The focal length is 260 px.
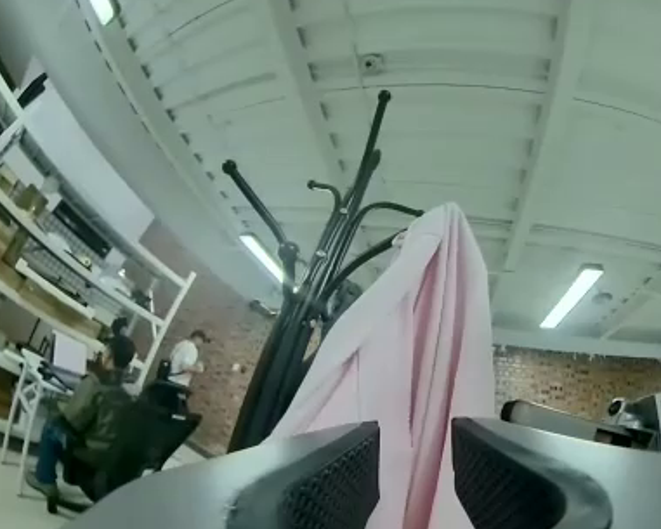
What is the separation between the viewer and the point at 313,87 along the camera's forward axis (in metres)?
1.574

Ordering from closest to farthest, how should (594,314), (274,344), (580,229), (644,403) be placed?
(644,403)
(274,344)
(580,229)
(594,314)

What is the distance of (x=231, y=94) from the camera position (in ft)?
6.057

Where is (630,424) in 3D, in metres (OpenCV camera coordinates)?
(0.234, 0.133, 0.098)

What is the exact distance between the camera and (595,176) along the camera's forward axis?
3.675 ft

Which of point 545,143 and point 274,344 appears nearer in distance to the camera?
point 274,344

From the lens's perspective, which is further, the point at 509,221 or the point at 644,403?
the point at 509,221

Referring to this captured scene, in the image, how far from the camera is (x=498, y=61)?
3.260 ft

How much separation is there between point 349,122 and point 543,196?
1.487 m

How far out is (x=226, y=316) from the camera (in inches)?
175.48

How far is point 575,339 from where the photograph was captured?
2300 millimetres

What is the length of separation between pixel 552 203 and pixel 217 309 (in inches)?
189.05

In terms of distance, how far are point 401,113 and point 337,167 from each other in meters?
0.669

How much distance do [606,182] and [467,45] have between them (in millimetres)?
1303

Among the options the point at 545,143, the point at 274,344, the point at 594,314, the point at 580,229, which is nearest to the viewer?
the point at 274,344

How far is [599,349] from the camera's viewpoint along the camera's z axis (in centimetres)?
207.3

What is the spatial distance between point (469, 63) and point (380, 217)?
1.450 m

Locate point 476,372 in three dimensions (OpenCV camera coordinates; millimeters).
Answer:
(110, 85, 171)

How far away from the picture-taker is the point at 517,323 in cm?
271.5

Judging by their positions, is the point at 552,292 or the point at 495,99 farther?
the point at 552,292

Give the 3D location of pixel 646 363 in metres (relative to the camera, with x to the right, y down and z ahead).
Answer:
(3.974, 1.278, 1.646)

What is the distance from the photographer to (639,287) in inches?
58.91

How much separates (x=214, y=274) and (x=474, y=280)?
4307 millimetres
